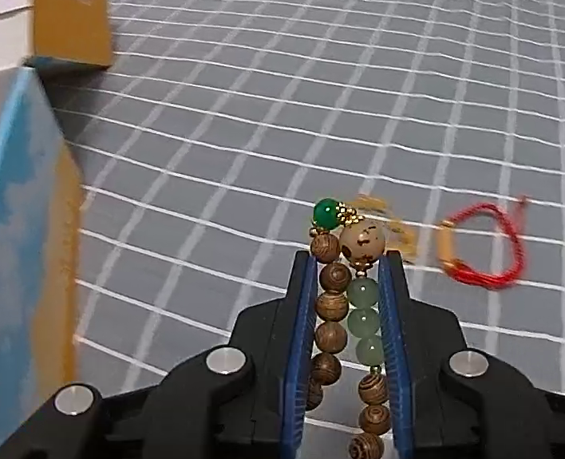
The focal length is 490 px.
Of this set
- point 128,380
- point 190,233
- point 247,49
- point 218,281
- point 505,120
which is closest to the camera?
point 128,380

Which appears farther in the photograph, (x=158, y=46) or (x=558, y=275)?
(x=158, y=46)

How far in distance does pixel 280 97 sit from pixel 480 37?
0.797 ft

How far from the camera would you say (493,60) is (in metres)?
0.449

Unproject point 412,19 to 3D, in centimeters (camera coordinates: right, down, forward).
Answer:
(14.5, -23.6, 50.5)

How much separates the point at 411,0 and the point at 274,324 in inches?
21.73

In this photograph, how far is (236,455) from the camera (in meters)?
0.070

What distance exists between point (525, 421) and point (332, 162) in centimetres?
31.9

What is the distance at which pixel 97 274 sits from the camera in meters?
0.324

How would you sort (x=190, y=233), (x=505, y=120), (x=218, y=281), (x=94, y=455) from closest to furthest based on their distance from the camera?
(x=94, y=455)
(x=218, y=281)
(x=190, y=233)
(x=505, y=120)

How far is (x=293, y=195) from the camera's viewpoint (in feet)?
1.156

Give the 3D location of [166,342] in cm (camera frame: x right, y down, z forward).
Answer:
(-7.1, 7.0, 29.0)

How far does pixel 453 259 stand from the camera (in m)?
0.299

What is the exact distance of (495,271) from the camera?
295 millimetres

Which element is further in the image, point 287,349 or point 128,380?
point 128,380

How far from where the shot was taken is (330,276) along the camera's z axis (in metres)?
0.117

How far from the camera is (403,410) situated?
0.073 m

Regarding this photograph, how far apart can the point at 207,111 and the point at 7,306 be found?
25.9 centimetres

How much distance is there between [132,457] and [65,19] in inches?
14.46

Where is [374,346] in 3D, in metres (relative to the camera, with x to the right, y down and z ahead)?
(0.021, 0.028, 0.113)

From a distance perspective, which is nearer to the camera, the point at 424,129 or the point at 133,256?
the point at 133,256

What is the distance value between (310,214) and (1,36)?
1.375 ft

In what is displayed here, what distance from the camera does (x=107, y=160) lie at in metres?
0.389
